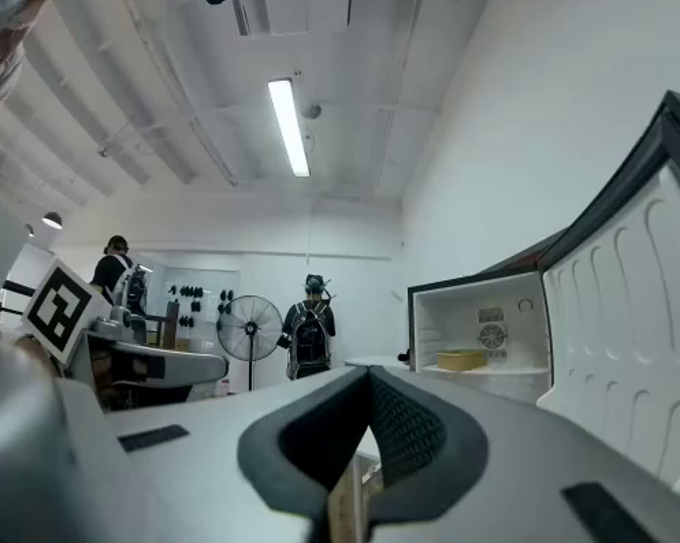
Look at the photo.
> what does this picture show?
a gripper's view of a white room with an open fridge-like box on the right, a big standing fan and two people wearing gear on their backs.
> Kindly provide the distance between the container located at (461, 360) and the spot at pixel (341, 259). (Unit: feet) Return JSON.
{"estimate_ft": 8.7}
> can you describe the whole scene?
it's a bright white room seen from low down, with a gripper's dark-edged jaws in the foreground and a long light on the ceiling. on the right there's an open white compartment with a yellowish box inside, and further back there's a large fan and two people in dark clothes with backpack-like gear. on the left, another gripper-like device carries a black and white square marker.
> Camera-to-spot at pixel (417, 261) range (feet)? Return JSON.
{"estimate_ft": 7.7}
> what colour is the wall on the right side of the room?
white
